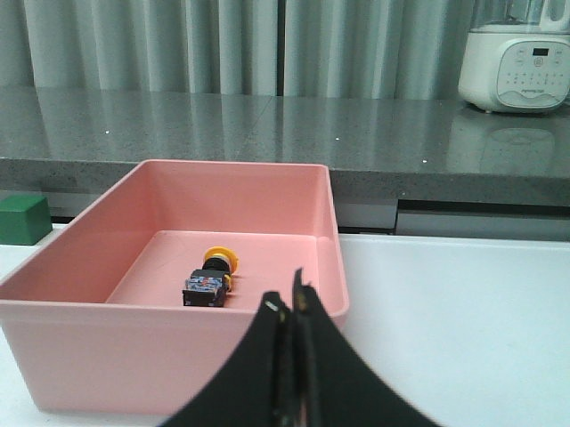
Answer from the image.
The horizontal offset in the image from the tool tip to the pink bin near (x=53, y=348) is sixteen centimetres to the left.
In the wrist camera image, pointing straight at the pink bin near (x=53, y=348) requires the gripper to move down.
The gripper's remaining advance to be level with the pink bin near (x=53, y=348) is fourteen centimetres.
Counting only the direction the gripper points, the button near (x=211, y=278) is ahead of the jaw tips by twenty-eight centimetres.
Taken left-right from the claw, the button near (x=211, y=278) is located seven centimetres to the left.
